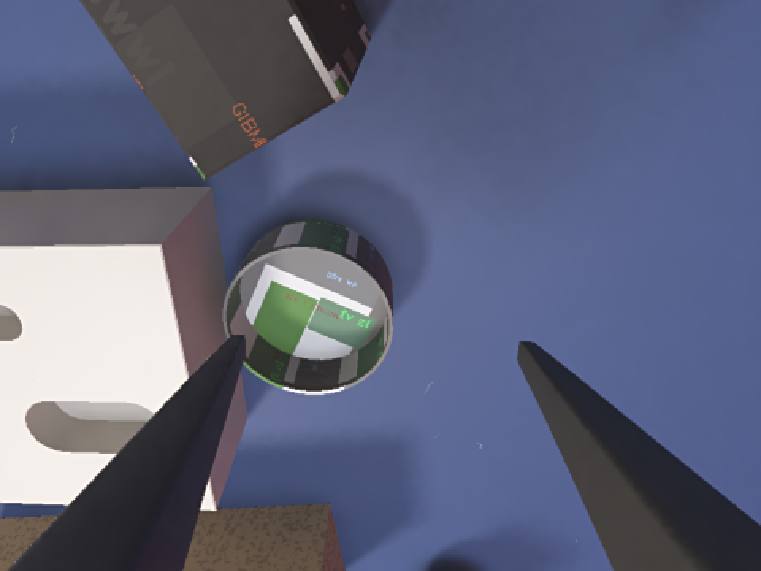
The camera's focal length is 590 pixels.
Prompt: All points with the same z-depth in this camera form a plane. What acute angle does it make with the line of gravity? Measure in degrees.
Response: ~62°

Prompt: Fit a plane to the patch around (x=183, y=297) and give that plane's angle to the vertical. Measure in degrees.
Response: ~0°

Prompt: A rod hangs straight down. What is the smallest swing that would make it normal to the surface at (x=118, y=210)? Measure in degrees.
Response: ~90°

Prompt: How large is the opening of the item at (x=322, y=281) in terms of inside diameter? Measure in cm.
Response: ~6.1 cm

